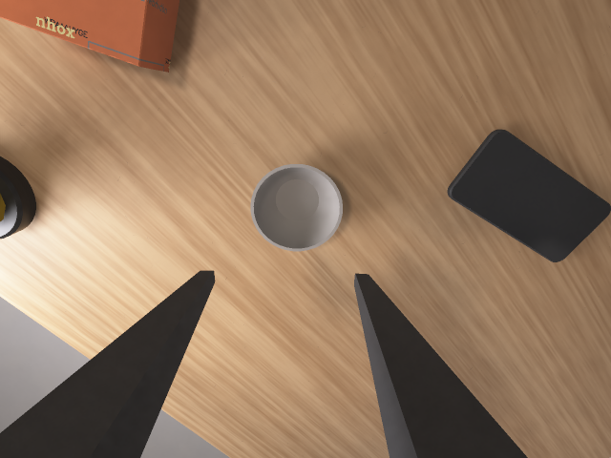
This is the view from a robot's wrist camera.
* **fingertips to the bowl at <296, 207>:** 6.6 inches
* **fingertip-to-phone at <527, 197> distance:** 11.2 inches
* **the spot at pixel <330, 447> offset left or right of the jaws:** Right by 1.9 inches
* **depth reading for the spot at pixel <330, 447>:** 18.7 inches
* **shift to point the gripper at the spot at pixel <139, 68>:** Left by 5.4 inches, up by 4.4 inches
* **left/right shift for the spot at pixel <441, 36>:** Right by 5.0 inches
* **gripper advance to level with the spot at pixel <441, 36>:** 6.8 inches
